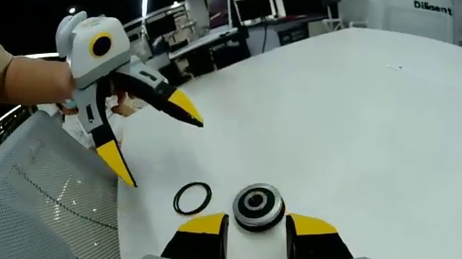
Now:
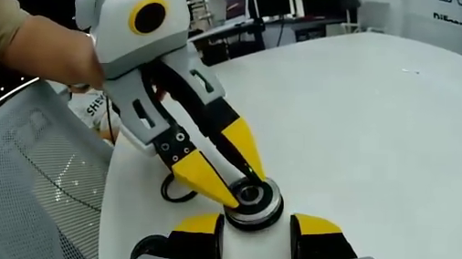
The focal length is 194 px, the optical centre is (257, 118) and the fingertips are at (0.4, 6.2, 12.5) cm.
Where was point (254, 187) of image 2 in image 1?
[258, 194]
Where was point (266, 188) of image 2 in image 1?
[269, 194]
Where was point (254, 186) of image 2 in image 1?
[258, 193]
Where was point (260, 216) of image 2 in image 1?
[264, 219]
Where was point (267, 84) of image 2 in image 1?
[256, 92]
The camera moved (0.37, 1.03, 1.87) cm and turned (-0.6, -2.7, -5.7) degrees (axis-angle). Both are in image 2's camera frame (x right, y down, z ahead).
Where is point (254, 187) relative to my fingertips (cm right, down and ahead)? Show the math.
In image 1: (258, 194)
Lens distortion: small
With the camera's turn undone = (258, 194) rotated by (0.6, 2.7, 5.7) degrees = (260, 192)
Parallax in x = 260 - 254 = 6 px, too small to triangulate
Depth by eye ~ 13.2 cm
Right of the camera ~ -0.2 cm
Down from the camera ~ 4.9 cm
Offset = (right, down, depth) - fingertips = (-0.2, 4.9, 13.2) - (0.4, 6.2, 12.5) = (-0.6, -1.3, 0.7) cm
If I closed now, would that point be between the fingertips? maybe
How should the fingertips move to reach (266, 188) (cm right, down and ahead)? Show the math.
In image 1: (269, 194)
Lens distortion: small
With the camera's turn undone = (269, 194) rotated by (0.6, 2.7, 5.7) degrees = (271, 193)
Parallax in x = 271 - 266 = 5 px, too small to triangulate
Depth by eye ~ 13.1 cm
Right of the camera ~ 0.6 cm
Down from the camera ~ 4.9 cm
Offset = (right, down, depth) - fingertips = (0.6, 4.9, 13.1) - (0.4, 6.2, 12.5) = (0.2, -1.3, 0.6) cm
If I closed now, would that point be between the fingertips? maybe
